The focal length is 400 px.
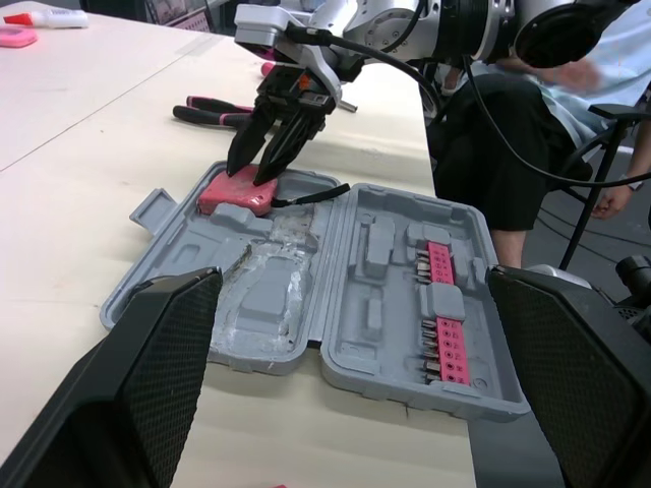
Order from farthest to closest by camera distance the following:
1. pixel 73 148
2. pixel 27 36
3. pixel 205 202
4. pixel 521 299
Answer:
pixel 27 36 > pixel 73 148 > pixel 205 202 > pixel 521 299

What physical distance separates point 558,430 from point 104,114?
1.725ft

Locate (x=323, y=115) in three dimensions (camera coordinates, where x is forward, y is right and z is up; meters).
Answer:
(0.342, 0.001, 0.110)

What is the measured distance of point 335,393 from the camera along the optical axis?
225mm

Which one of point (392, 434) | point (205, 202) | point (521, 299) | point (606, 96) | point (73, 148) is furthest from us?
point (606, 96)

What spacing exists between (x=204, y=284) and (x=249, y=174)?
274 mm

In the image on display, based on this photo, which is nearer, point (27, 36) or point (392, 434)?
point (392, 434)

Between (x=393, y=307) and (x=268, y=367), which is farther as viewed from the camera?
(x=393, y=307)

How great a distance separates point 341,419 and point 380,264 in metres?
0.112

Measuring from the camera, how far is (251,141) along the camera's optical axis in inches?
13.70

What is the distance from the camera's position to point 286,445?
0.658ft

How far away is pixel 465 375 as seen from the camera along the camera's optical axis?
0.736 feet

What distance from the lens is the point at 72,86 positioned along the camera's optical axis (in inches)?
20.19

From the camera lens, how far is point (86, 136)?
419mm

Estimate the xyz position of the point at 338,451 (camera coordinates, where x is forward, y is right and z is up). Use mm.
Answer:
(202, 8, -106)

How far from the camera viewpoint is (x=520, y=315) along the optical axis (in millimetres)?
86

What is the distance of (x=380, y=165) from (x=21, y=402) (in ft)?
1.202

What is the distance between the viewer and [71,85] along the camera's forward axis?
1.691ft

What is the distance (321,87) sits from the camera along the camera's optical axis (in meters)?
0.338

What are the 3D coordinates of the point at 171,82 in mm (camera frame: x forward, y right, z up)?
(562, -215, 228)

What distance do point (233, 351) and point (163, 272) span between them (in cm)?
7.7

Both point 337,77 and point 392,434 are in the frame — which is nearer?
point 392,434
